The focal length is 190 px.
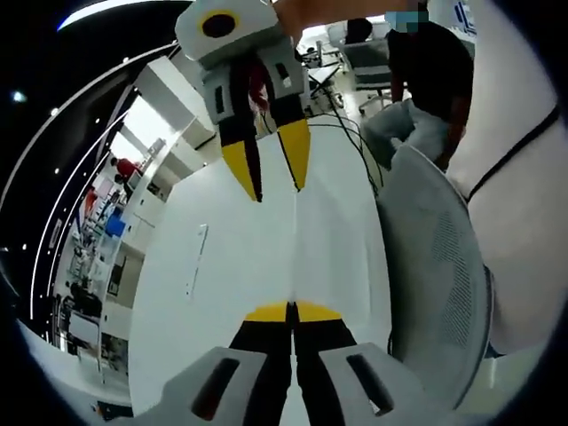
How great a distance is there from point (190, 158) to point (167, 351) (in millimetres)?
3032

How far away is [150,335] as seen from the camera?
1.666 ft

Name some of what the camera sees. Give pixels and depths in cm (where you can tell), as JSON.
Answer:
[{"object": "clear plastic zip bag", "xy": [295, 254]}, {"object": "white table", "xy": [213, 284], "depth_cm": 50.4}]

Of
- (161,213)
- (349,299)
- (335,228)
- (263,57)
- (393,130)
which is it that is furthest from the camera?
(161,213)

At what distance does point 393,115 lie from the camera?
0.729 m

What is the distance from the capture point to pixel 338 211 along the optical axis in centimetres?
44.4

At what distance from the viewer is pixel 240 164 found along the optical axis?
0.137 meters

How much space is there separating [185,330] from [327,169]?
0.690 meters

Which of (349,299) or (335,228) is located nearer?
(349,299)

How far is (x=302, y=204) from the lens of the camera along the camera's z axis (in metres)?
0.509

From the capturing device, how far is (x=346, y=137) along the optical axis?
1.881 ft

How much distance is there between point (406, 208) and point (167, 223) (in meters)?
1.087

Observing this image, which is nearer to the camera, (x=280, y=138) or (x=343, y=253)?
(x=280, y=138)

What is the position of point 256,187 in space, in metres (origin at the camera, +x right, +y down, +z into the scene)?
(-0.026, -0.020, 0.144)

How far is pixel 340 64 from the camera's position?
109.72 inches

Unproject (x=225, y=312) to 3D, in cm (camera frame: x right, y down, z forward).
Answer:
(-16.8, 26.6, 43.1)

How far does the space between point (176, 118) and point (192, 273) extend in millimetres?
4274

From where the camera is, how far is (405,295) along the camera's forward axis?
27.6 cm
